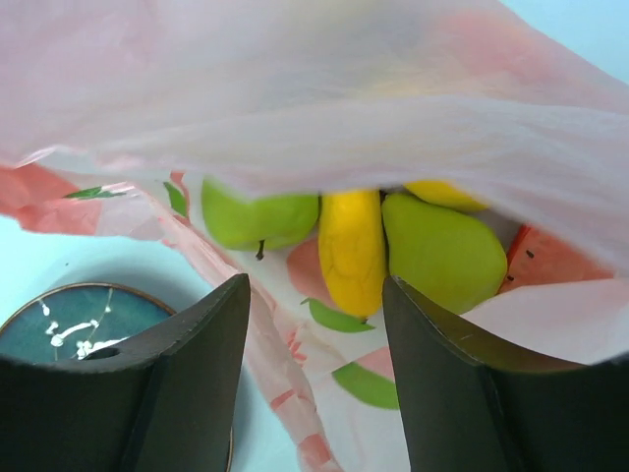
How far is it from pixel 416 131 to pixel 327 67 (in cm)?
8.8

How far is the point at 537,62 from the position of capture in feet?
0.897

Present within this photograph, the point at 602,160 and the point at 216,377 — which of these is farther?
the point at 602,160

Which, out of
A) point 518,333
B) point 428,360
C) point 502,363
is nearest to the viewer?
point 502,363

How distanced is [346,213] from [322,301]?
7.3 cm

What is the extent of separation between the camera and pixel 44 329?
11.97 inches

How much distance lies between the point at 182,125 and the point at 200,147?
2.9 cm

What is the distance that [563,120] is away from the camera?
0.257 meters

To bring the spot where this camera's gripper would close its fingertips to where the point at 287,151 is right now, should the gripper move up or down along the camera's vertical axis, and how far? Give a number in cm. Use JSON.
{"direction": "up", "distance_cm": 7.6}

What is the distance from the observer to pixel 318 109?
0.282m

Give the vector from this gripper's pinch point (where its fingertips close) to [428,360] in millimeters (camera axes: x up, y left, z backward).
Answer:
(-12, -27, 61)

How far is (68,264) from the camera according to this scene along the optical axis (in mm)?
323

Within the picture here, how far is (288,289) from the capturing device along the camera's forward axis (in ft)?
0.962

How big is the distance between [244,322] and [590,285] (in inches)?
9.08

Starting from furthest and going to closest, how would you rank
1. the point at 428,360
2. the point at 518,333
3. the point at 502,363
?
1. the point at 518,333
2. the point at 428,360
3. the point at 502,363

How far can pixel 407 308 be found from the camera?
0.110 meters

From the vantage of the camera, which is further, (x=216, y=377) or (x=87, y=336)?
(x=87, y=336)

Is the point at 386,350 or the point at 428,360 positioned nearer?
the point at 428,360

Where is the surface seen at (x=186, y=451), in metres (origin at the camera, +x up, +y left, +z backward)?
(-0.046, 0.028, -0.082)

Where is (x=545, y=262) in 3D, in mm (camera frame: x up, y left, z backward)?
(-17, -152, -250)

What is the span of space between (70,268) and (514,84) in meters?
0.380

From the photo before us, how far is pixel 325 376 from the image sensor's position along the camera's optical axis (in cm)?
29.1

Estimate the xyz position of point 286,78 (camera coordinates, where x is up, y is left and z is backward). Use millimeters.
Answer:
(122, 22, -297)

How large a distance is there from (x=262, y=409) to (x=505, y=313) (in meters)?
0.193

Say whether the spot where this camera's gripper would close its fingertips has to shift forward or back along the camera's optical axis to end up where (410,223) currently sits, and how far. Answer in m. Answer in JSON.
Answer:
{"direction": "forward", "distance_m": 0.098}

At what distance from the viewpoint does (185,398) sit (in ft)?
0.261

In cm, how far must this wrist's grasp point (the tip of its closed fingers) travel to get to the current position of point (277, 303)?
15.2
